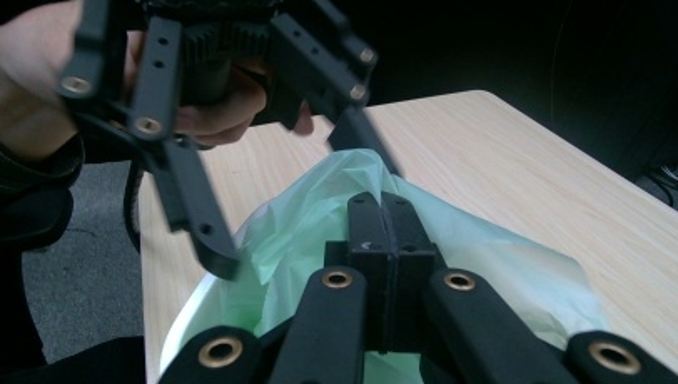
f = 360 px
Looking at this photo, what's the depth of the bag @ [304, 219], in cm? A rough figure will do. 12 centimetres
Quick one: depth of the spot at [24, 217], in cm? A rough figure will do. 35 centimetres
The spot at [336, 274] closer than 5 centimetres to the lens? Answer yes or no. no
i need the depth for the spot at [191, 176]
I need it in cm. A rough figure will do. 10 centimetres
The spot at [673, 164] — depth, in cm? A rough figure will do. 169 centimetres
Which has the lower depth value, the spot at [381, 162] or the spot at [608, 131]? the spot at [381, 162]
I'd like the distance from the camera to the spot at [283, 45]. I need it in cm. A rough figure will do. 14 centimetres
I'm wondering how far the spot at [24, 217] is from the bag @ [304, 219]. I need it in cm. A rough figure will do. 37 centimetres
